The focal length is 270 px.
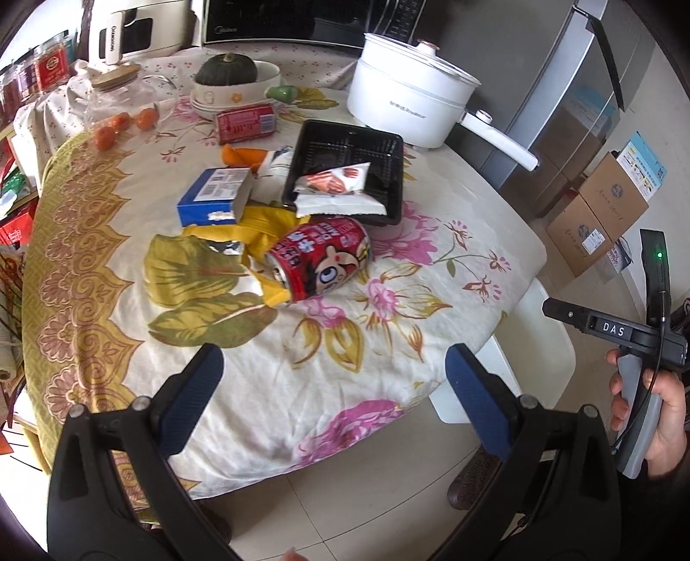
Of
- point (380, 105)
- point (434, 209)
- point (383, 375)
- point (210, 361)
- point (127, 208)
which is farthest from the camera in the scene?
point (380, 105)

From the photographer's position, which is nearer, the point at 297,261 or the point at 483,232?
the point at 297,261

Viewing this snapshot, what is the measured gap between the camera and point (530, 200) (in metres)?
0.724

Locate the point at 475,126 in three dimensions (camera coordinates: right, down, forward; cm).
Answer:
(28.0, -28.7, 41.2)

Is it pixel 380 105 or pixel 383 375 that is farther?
pixel 380 105

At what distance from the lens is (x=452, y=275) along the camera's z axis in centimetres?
28.5

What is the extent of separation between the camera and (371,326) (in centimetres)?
23.6

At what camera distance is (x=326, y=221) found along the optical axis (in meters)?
0.229

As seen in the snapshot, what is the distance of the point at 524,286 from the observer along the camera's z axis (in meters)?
0.312

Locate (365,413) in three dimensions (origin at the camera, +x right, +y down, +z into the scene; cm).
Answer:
(2.6, 11.6, 19.4)

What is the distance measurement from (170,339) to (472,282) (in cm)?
32.0

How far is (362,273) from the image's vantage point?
264 millimetres

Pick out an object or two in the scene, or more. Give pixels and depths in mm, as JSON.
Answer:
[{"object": "white electric pot", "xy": [410, 108], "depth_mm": 365}, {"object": "dark squash", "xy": [229, 74], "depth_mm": 295}, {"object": "flowered table", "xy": [388, 345], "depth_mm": 228}, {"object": "red drink can", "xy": [321, 263], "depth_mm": 208}, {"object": "yellow wrapper", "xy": [259, 225], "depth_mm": 238}, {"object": "red box", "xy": [246, 121], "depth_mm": 307}]

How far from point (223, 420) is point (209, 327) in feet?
0.251

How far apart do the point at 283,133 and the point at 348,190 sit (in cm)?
21.0

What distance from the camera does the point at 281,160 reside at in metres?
0.279

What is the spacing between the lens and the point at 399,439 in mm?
452

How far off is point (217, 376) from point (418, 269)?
0.761ft
